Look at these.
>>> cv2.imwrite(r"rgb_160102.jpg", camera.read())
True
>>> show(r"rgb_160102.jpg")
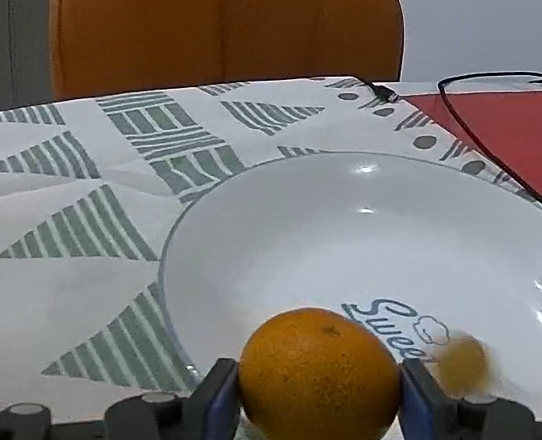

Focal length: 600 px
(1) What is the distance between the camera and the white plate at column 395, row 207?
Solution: around 31.0 centimetres
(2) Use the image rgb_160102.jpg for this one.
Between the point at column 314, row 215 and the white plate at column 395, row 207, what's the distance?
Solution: around 4.5 centimetres
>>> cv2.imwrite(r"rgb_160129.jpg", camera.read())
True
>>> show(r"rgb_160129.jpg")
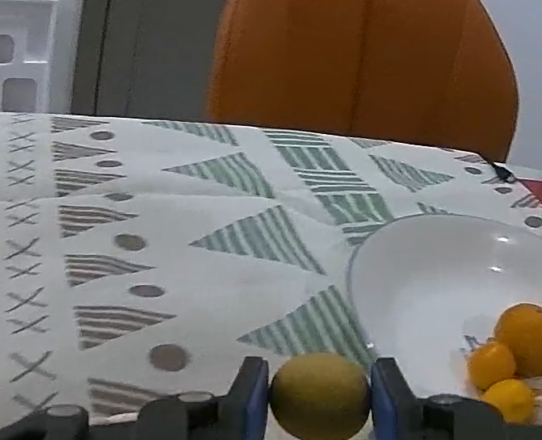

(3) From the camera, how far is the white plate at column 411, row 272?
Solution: around 34.2 centimetres
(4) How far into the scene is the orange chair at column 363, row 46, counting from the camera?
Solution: around 80.1 centimetres
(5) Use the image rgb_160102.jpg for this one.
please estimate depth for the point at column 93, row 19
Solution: around 57.3 centimetres
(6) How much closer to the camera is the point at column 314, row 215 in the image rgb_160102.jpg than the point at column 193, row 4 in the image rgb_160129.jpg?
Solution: 129.6 centimetres
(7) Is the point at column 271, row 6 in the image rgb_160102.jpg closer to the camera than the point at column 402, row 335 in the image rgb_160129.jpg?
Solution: no
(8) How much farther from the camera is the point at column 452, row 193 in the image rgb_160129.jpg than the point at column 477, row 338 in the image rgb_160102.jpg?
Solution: 23.1 centimetres
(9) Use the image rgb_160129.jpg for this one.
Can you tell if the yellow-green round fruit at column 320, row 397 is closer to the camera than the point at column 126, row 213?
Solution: yes
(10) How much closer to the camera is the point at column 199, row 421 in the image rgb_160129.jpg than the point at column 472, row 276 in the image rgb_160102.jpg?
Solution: 18.6 centimetres
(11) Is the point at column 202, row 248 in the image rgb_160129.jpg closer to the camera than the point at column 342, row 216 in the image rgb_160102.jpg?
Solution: no
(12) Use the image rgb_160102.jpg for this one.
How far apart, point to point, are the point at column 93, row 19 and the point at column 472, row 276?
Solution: around 46.4 centimetres
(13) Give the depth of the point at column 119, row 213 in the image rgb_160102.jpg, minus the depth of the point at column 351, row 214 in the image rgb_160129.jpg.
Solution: -10.8 centimetres
